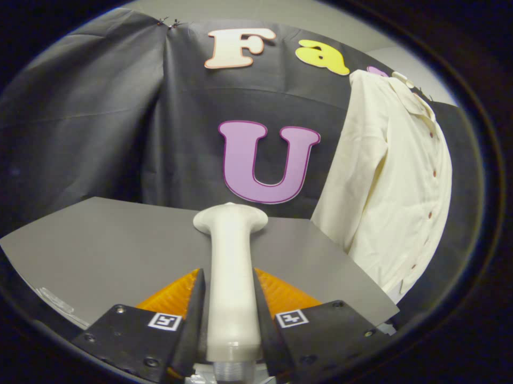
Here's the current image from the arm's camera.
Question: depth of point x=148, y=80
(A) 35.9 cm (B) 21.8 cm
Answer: (A) 35.9 cm

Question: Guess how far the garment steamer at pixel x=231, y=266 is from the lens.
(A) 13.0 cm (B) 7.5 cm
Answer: (A) 13.0 cm

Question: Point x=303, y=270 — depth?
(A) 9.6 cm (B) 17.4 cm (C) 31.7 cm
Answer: (B) 17.4 cm

